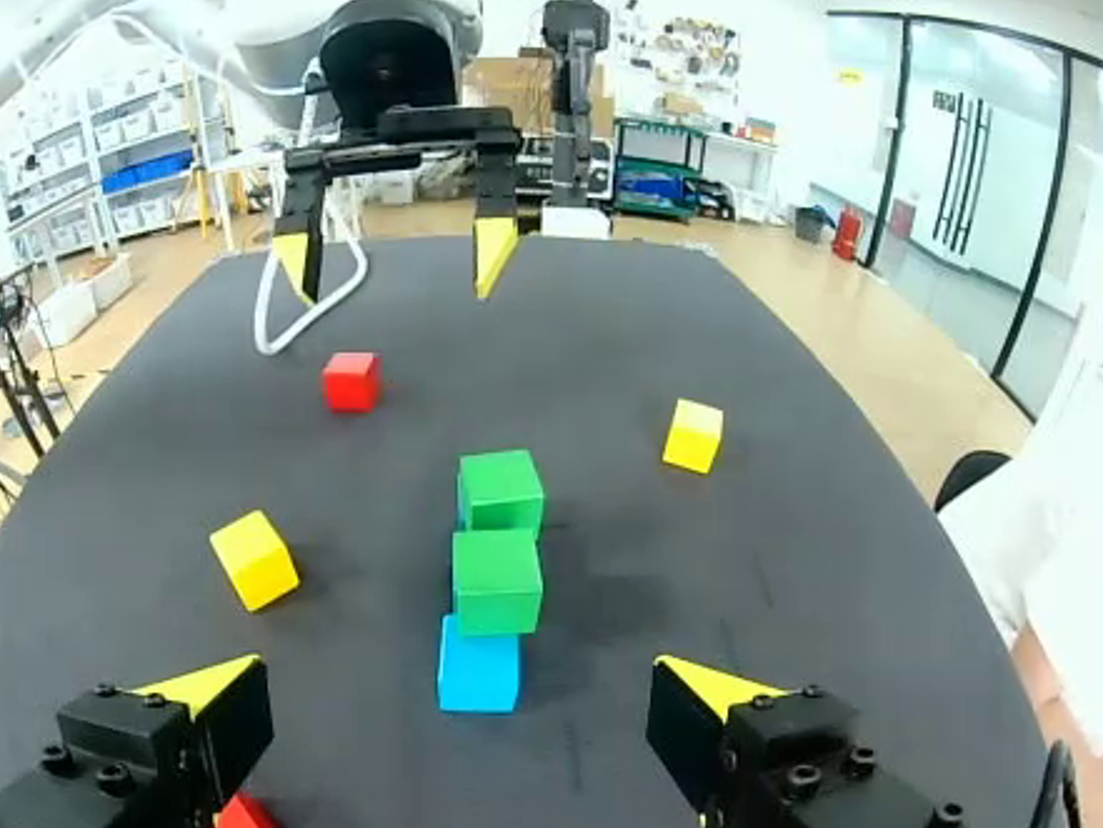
Question: relative to the red cube at (353, 371), is the yellow cube at (248, 546) down or up in the photo
Answer: Down

Question: Seen from the camera, does the red cube at (353, 371) appear closer or farther than the yellow cube at (248, 546)?
Answer: Farther

Question: In the frame, is the yellow cube at (248, 546) to the right or to the left of the blue cube at (476, 684)?
Answer: Left

Question: Is the blue cube at (476, 684) narrow enough to grasp if the fingers open to 0.5 in? Reply YES or NO.
Answer: NO

Question: Toward the yellow cube at (248, 546): must the green cube at (493, 561) shift left or right in the frame?
Answer: Left

Question: Answer farther or closer: relative to the camera, which way must the green cube at (493, 561) move to reach the red cube at (353, 371)?
Answer: Farther

